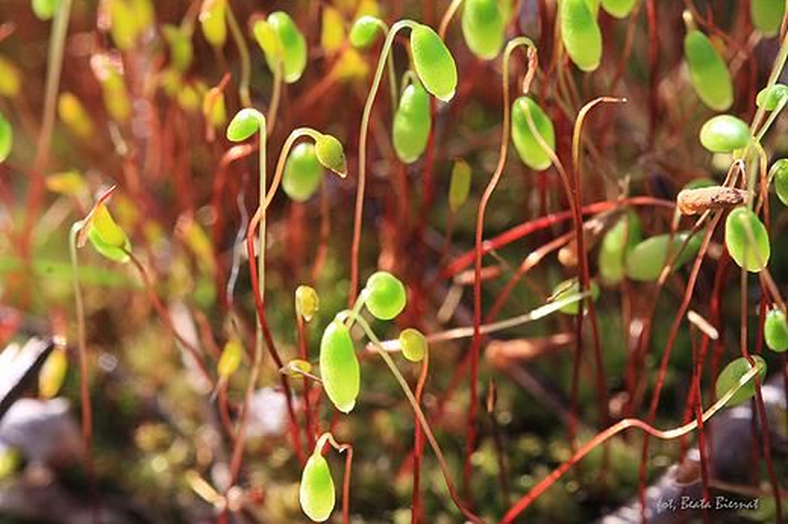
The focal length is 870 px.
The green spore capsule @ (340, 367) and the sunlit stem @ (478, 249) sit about 0.3 inches from each other.
